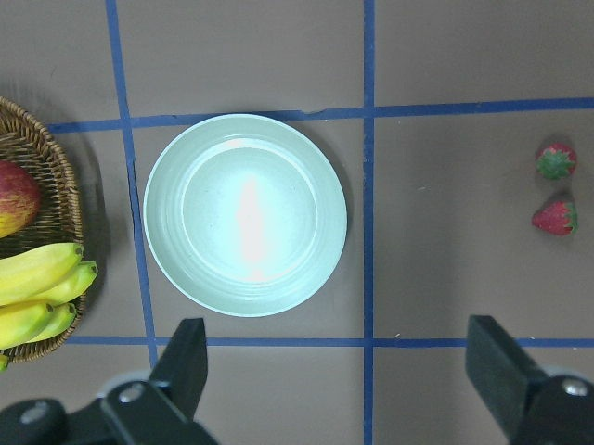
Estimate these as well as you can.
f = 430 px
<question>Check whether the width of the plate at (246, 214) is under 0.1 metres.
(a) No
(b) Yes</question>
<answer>a</answer>
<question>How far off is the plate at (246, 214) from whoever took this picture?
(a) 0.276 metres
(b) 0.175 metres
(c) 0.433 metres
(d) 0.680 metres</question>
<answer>c</answer>
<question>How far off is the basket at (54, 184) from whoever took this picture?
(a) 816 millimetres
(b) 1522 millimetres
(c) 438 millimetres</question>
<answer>c</answer>
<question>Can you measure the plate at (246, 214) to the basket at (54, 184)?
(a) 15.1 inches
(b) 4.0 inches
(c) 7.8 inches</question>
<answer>c</answer>
